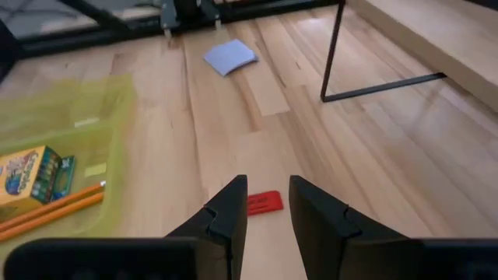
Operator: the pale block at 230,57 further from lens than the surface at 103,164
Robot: Yep
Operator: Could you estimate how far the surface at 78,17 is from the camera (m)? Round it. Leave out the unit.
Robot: 0.61
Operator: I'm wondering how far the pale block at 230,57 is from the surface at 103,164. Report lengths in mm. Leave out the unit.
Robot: 267
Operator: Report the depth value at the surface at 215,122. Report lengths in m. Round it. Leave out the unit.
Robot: 0.35
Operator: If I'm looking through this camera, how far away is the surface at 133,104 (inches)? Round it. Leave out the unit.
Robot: 15
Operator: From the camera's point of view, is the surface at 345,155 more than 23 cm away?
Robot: Yep
